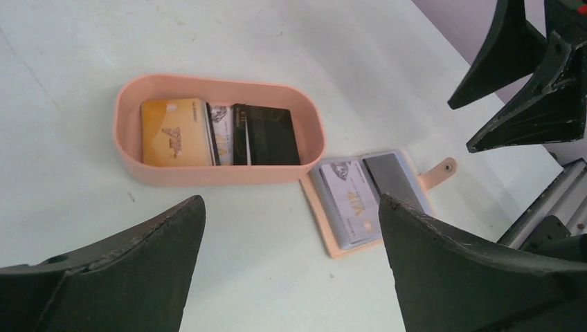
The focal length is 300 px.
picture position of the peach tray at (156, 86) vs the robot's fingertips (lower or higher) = higher
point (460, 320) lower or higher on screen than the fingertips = lower
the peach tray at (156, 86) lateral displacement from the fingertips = left 13.1 centimetres
